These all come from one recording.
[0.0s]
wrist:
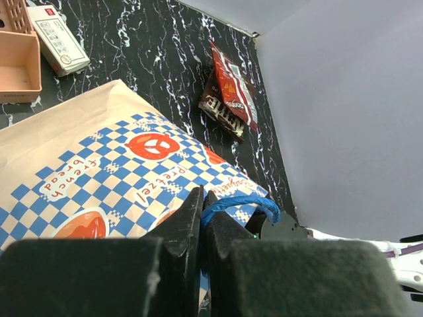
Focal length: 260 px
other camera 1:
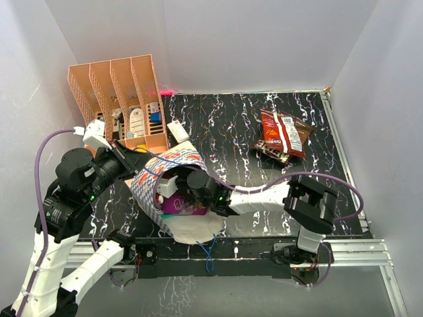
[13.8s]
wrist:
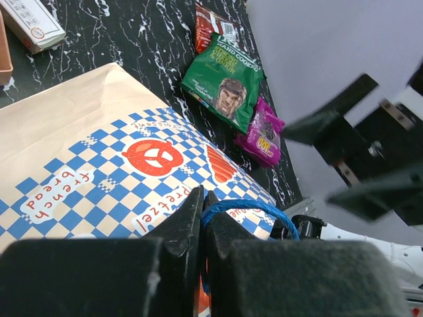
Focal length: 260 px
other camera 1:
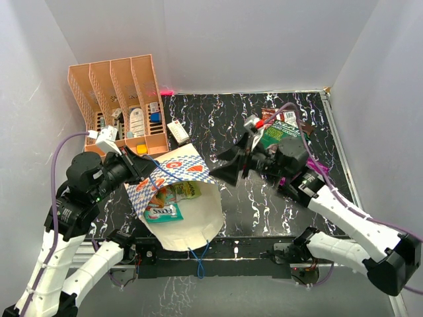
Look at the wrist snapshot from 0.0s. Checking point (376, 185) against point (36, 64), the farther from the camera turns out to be point (376, 185).
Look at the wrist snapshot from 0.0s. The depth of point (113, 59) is 54.0 cm.
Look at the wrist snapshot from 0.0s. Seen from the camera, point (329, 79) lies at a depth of 82.0 cm.
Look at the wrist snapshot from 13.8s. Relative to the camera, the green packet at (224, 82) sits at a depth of 62.2 cm.
